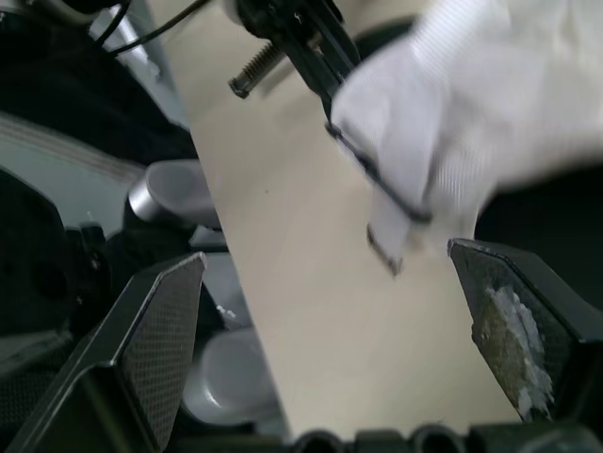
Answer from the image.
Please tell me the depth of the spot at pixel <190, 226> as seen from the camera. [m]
Roughly 0.458 m from the viewpoint.
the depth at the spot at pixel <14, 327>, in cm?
About 22.2 cm from the camera.
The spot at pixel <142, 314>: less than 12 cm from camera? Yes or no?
Yes.
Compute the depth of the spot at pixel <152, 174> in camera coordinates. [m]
It's roughly 0.447 m from the lens.
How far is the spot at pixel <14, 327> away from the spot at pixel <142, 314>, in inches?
Approximately 8.5 in.
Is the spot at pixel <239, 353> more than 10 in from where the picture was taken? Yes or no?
Yes.
